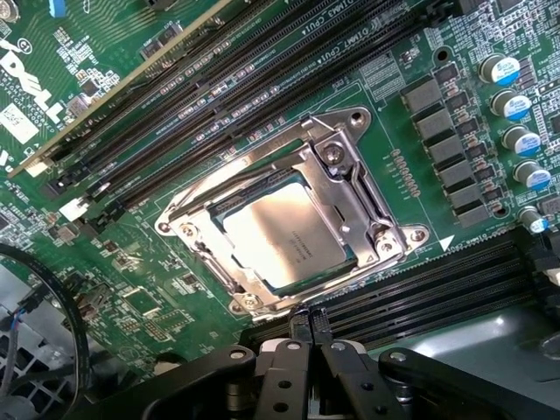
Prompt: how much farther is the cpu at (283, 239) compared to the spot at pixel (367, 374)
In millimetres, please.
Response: around 56mm

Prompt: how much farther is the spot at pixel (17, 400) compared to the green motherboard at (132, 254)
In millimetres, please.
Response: around 50mm

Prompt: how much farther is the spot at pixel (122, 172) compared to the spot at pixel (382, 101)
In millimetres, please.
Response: around 22mm

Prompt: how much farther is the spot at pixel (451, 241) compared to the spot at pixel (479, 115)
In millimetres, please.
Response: around 26mm

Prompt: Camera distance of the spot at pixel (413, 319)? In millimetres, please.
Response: around 163mm

